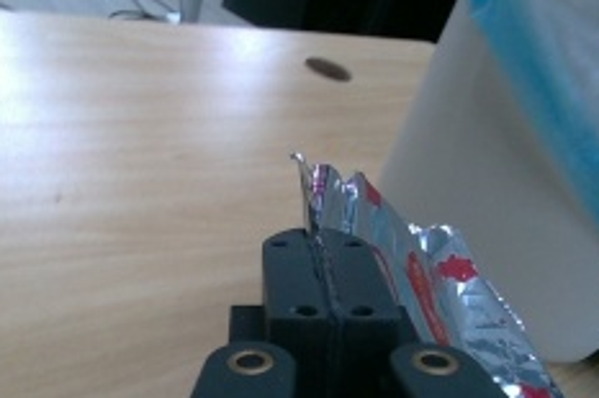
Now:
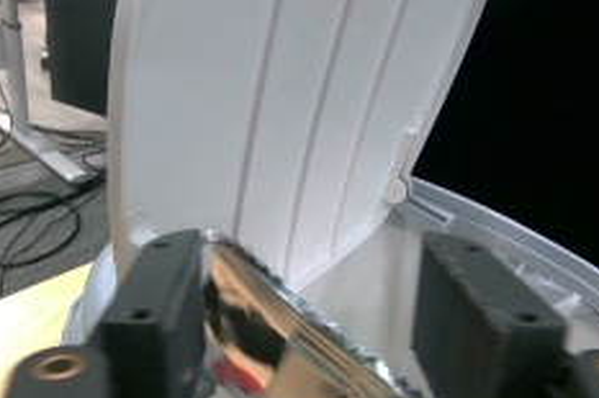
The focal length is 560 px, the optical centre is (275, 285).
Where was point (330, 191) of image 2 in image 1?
out of view
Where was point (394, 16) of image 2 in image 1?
out of view
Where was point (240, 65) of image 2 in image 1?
out of view
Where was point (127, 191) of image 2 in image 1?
out of view
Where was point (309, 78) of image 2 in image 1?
out of view
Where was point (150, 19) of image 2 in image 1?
out of view
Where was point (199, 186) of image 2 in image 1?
out of view
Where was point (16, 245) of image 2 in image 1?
hidden
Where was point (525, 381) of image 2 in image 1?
on the gripper
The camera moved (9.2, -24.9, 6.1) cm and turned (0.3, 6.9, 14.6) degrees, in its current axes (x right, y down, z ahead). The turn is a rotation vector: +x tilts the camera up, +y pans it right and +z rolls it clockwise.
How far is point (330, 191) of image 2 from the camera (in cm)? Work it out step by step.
Match in image 1: out of view, so can't triangulate
Estimated depth ≈ 21.6 cm
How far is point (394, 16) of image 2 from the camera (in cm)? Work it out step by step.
Match in image 1: out of view, so can't triangulate
Estimated depth ≈ 18.2 cm
